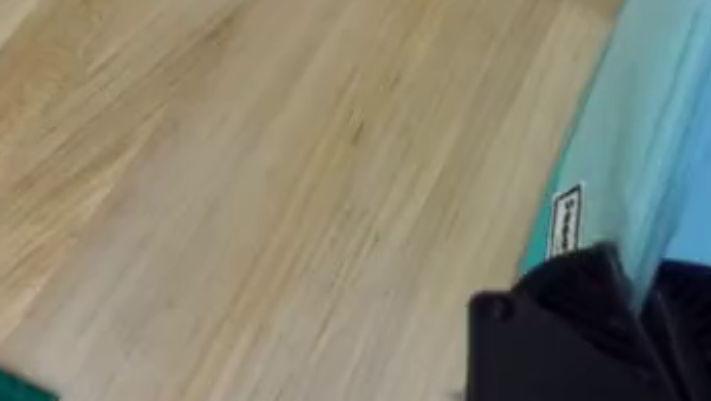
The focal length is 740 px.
What's the distance to the surface at <182, 64> from the camera position? Answer: 34.9 cm.
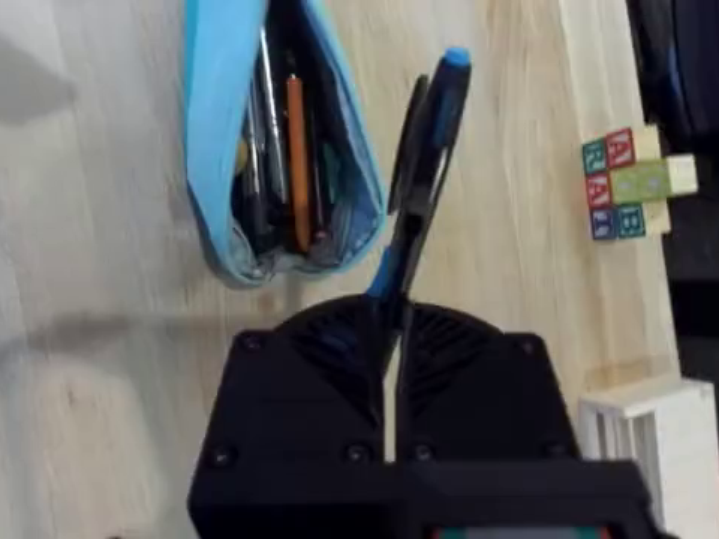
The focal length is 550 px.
What's the distance to the blue cap at pixel <427, 135> from the camera position? Answer: 15.5 cm.
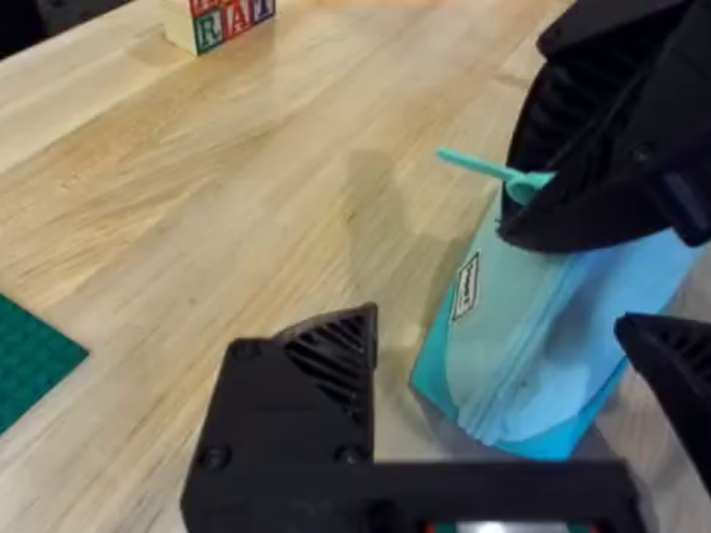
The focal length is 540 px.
What's the distance to the lettered wooden block at pixel <218, 21> from the camera position? Answer: 39.9 cm.
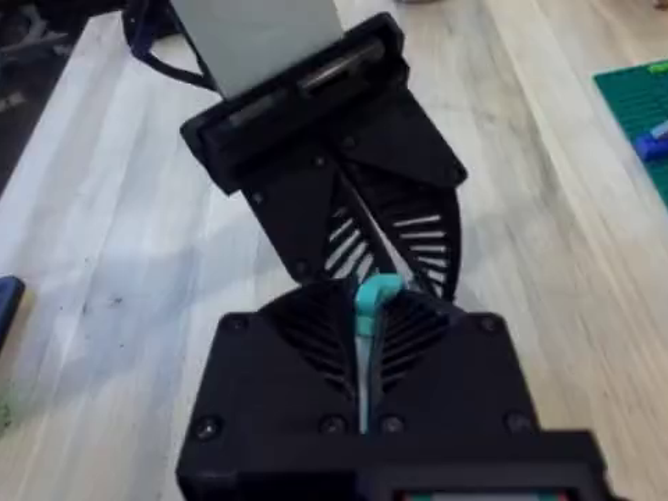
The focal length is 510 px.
What's the distance to the surface at <183, 57> from the camera position? Answer: 58.6 cm.
